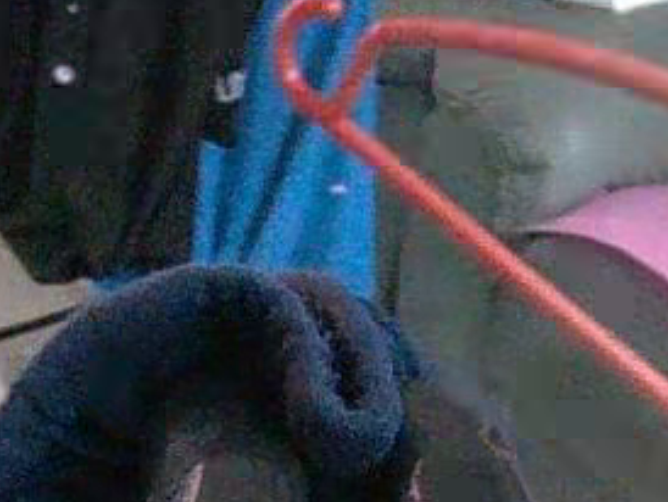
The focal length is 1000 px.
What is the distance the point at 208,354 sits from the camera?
8.8cm

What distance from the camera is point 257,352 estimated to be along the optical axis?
8.4 cm

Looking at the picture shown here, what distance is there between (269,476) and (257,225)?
39.75 inches

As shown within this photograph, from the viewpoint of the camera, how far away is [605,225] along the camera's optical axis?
1.001m

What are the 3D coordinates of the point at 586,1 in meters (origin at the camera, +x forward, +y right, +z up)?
(1.272, 0.302, 0.298)

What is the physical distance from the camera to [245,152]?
3.423 feet

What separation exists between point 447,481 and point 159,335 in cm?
3.2

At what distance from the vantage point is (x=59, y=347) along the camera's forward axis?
9.6 centimetres

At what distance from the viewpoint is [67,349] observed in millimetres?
95

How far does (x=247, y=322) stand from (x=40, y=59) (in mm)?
852

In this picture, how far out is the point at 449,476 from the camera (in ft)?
0.231

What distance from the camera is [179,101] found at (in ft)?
2.979

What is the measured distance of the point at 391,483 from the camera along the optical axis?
73 mm

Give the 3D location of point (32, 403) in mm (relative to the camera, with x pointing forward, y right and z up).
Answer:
(97, -30, -15)

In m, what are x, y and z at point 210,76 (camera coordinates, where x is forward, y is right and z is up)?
(0.909, -0.112, 0.154)
